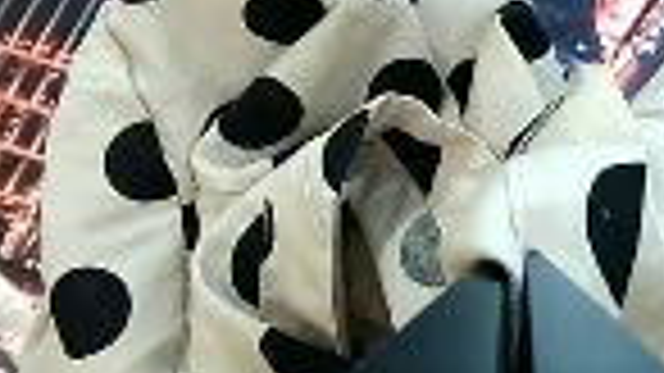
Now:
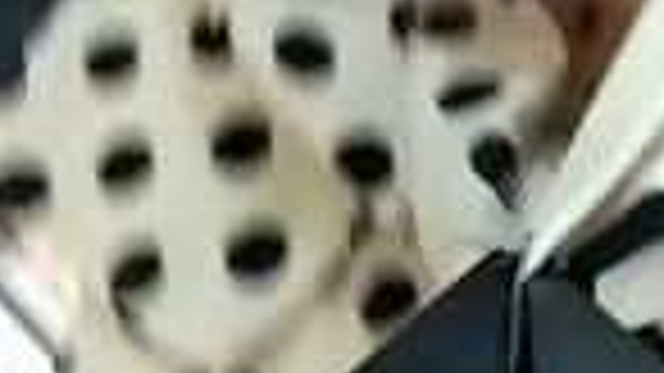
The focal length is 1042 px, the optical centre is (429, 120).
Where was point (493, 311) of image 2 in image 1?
on the gripper
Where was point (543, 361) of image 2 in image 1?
on the gripper
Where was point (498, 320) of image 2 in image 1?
on the gripper
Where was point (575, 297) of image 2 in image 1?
on the gripper
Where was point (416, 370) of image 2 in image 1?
on the gripper
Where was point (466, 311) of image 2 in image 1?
on the gripper
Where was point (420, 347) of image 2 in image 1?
on the gripper
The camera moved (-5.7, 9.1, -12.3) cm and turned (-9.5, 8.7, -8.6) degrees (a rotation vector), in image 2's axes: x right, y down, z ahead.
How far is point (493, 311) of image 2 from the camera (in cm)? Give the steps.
In image 1: it moves with the camera, so can't triangulate
Depth ≈ 13.8 cm
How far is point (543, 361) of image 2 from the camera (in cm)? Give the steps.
In image 1: it moves with the camera, so can't triangulate
Depth ≈ 12.4 cm
